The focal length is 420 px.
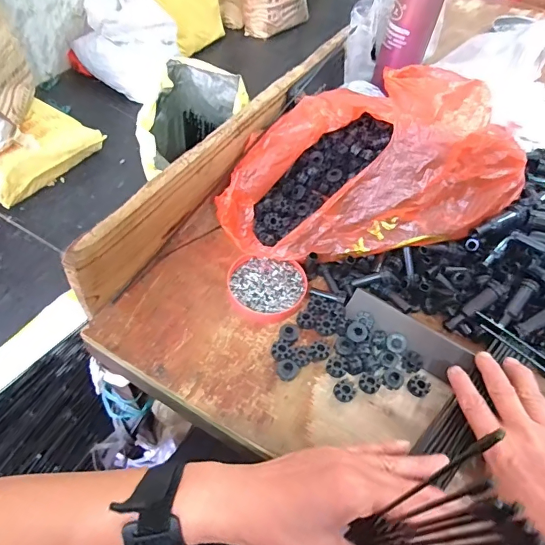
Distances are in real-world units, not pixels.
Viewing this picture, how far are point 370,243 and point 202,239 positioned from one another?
18.7cm

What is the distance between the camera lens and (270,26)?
2564 mm

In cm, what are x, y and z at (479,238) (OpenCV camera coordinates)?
(22.9, -3.7, 47.7)

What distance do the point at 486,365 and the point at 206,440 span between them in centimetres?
30.2

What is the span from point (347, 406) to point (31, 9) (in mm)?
2211

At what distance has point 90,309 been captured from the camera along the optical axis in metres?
0.405

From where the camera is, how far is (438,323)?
0.449 metres

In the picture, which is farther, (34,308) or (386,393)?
(34,308)

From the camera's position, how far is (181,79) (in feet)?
2.997

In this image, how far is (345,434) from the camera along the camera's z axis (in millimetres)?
368

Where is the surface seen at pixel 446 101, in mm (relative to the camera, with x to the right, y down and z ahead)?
(165, -162, 413)

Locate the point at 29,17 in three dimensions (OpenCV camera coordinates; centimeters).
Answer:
(-105.6, -110.3, 184.4)

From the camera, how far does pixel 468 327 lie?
1.429 feet

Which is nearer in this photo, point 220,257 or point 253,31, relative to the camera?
point 220,257

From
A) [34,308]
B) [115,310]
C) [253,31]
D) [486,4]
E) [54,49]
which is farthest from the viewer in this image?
[253,31]

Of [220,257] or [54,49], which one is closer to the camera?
[220,257]

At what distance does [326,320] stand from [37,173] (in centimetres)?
154.0

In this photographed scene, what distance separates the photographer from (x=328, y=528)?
265 mm

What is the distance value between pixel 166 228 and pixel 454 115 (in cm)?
31.2

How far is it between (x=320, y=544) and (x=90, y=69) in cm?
232.8

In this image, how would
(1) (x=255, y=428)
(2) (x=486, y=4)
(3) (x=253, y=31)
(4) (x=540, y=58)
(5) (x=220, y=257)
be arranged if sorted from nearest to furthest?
(1) (x=255, y=428)
(5) (x=220, y=257)
(4) (x=540, y=58)
(2) (x=486, y=4)
(3) (x=253, y=31)

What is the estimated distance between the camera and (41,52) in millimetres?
1967

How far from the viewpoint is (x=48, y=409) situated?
1.052m
